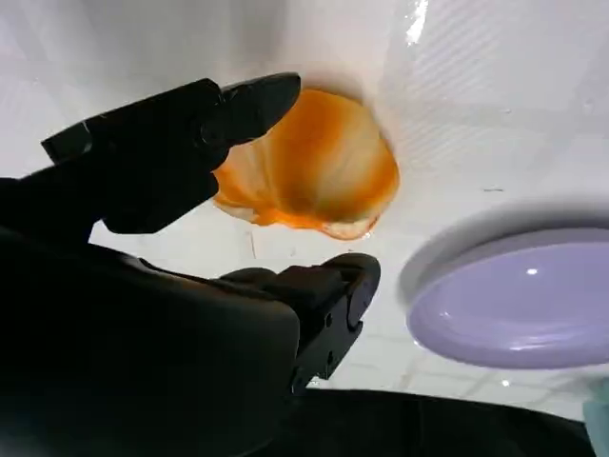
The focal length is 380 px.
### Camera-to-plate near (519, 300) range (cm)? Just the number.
29.3

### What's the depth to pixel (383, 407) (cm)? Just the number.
75.8

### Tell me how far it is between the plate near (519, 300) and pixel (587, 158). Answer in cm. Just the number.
13.7

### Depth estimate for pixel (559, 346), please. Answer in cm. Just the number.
32.1

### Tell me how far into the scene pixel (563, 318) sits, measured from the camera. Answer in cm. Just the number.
30.2

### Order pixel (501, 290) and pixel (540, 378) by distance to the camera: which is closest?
pixel (501, 290)

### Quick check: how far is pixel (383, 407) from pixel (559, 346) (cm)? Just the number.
51.1

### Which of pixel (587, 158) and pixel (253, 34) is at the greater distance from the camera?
pixel (587, 158)

